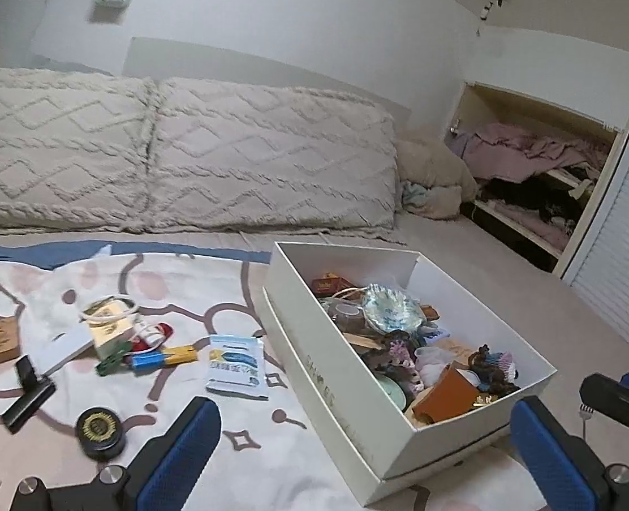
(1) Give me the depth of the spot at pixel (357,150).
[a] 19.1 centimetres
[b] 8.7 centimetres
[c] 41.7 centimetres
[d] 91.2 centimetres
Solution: [d]
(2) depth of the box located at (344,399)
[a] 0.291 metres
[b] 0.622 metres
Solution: [a]
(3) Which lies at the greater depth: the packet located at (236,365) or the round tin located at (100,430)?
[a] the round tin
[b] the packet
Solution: [b]
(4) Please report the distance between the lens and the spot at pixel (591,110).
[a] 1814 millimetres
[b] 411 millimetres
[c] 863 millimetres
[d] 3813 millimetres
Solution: [c]
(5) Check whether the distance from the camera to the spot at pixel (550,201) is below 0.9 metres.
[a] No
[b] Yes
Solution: [a]
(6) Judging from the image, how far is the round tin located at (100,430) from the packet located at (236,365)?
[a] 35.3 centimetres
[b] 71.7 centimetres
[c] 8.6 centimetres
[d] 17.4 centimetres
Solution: [d]
